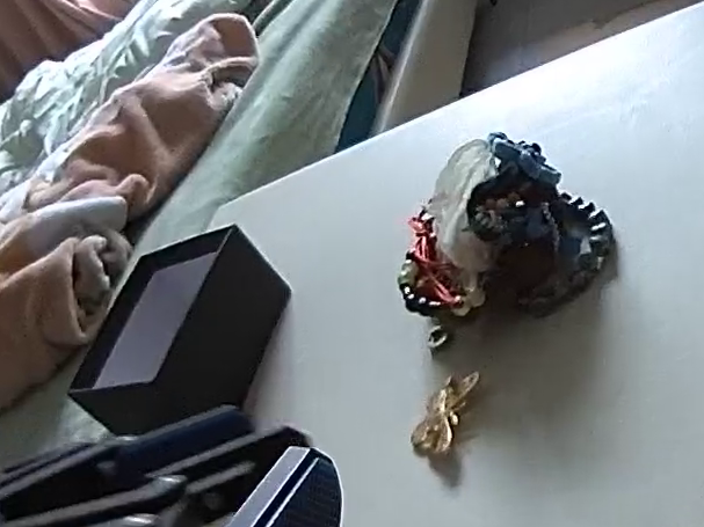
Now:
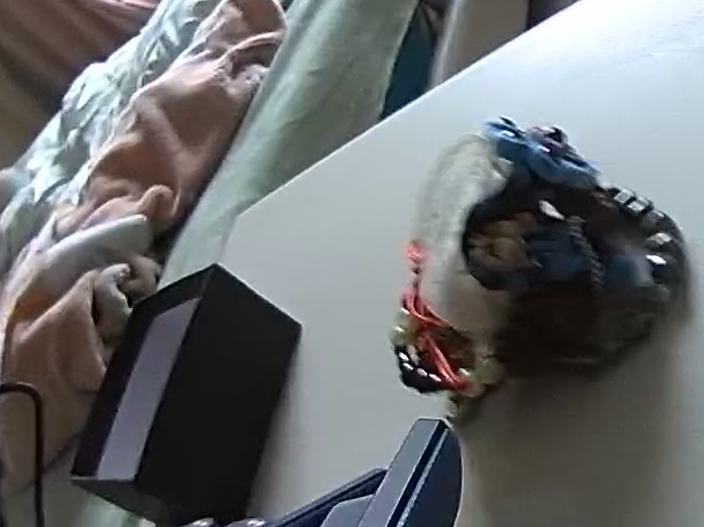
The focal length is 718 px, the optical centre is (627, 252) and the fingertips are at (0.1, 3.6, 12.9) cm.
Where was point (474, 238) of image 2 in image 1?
[477, 206]
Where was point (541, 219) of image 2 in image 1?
[521, 201]
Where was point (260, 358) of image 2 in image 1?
[258, 308]
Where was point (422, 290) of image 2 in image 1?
[433, 241]
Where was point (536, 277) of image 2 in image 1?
[517, 235]
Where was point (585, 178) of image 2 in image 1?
[552, 179]
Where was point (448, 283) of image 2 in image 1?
[454, 235]
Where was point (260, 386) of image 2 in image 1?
[255, 331]
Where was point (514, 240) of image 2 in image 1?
[502, 211]
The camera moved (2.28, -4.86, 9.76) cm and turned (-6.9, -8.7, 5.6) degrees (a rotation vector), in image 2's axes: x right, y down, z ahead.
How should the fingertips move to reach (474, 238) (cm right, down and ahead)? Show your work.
In image 1: (477, 206)
Lens distortion: small
Without the rotation = (477, 206) rotated by (6.9, 8.7, -5.6) degrees = (579, 129)
Shift in y = 129 - 238 = -109 px
Pixels from centre = 129 - 252 = -123 px
Depth = (focal length * move down - pixels from centre * move ahead) / shift = (718 * (-4.86) - (-123) * 9.76) / (-109) = (-3489.48 - (-1200.48)) / (-109) = -2289 / (-109) = 21.0 cm
Right of the camera = (x - centre x) * depth / focal length = (474 - 627) * 21.0 / 718 = -4.5 cm
Down from the camera = (y - centre y) * depth / focal length = (238 - 252) * 21.0 / 718 = -0.4 cm
From the fingertips = (right, down, depth) - fingertips = (-4.5, -0.4, 21.0) - (0.1, 3.6, 12.9) = (-4.6, -4.0, 8.1) cm
If I closed now, would that point be between the fingertips? no
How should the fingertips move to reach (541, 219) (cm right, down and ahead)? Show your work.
In image 1: (521, 201)
Lens distortion: small
Without the rotation = (521, 201) rotated by (6.9, 8.7, -5.6) degrees = (621, 119)
Shift in y = 119 - 219 = -100 px
Pixels from centre = 119 - 252 = -133 px
Depth = (focal length * move down - pixels from centre * move ahead) / shift = (718 * (-4.86) - (-133) * 9.76) / (-100) = (-3489.48 - (-1298.08)) / (-100) = -2191.4 / (-100) = 21.9 cm
Right of the camera = (x - centre x) * depth / focal length = (541 - 627) * 21.9 / 718 = -2.6 cm
Down from the camera = (y - centre y) * depth / focal length = (219 - 252) * 21.9 / 718 = -1.0 cm
From the fingertips = (right, down, depth) - fingertips = (-2.6, -1.0, 21.9) - (0.1, 3.6, 12.9) = (-2.7, -4.6, 9.0) cm
If I closed now, would that point be between the fingertips? no
